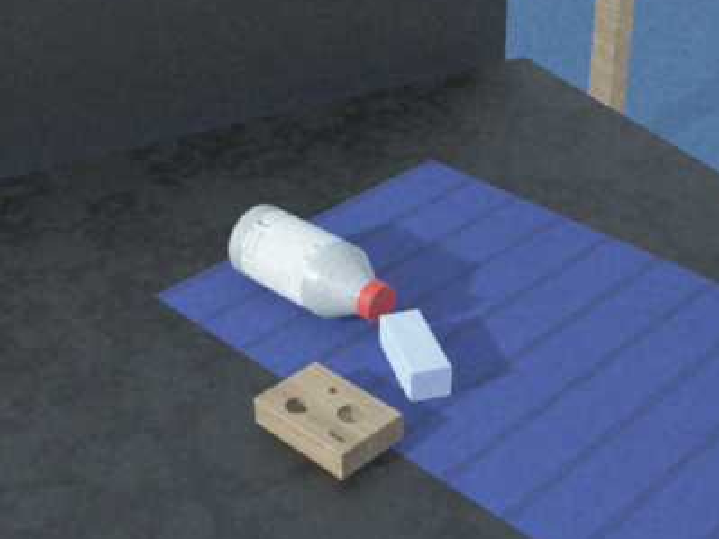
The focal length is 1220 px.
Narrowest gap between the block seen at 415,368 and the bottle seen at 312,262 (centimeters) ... 0.6
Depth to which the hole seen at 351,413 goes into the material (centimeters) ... 0.6
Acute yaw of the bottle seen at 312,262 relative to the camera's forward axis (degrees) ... 45
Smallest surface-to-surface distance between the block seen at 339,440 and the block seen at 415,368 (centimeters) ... 3.0
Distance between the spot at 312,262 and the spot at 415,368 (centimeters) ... 12.8
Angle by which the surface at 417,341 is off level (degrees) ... 0
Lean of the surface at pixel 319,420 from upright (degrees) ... 90
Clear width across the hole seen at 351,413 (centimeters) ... 2.1
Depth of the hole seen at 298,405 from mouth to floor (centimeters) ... 1.2
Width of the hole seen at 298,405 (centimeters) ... 1.8
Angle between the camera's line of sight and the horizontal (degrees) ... 32
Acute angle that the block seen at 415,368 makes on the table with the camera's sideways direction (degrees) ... 74
